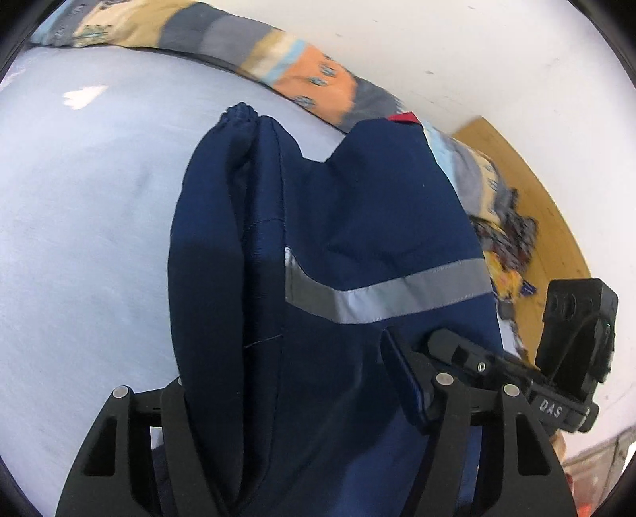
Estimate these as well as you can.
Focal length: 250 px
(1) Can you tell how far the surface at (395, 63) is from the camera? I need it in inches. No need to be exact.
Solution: It's about 31 in away.
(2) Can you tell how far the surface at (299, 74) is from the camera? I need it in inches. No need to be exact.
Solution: It's about 16 in away.
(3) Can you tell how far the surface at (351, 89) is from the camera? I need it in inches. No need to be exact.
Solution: It's about 19 in away.
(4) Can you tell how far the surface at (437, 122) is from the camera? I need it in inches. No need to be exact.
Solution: It's about 41 in away.
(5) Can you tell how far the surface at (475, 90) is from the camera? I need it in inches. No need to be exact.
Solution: It's about 33 in away.
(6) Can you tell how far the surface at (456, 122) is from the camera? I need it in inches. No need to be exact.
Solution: It's about 41 in away.
